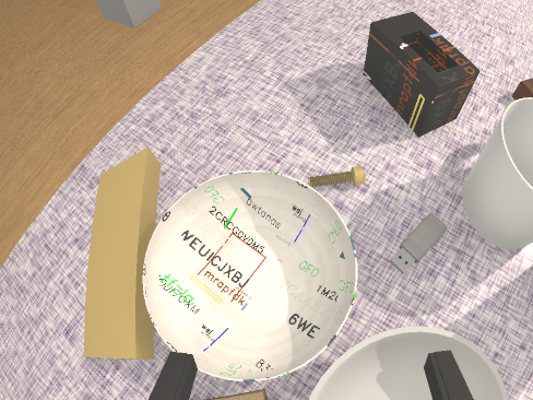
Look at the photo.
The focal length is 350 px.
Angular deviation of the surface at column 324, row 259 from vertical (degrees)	55
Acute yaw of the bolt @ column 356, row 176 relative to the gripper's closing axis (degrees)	9
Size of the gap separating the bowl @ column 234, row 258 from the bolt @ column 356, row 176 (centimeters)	2.1
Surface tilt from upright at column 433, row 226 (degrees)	90
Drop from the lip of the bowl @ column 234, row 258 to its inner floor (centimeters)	3.1
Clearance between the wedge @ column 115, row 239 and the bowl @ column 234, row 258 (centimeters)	1.1
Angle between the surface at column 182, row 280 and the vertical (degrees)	56
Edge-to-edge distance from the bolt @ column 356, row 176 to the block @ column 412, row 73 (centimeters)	5.9
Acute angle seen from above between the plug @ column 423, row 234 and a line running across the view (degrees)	41
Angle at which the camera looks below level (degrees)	63
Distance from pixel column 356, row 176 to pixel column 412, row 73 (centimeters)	8.5
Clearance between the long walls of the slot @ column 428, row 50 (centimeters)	2.2
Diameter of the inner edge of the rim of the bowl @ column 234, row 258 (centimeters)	11.8
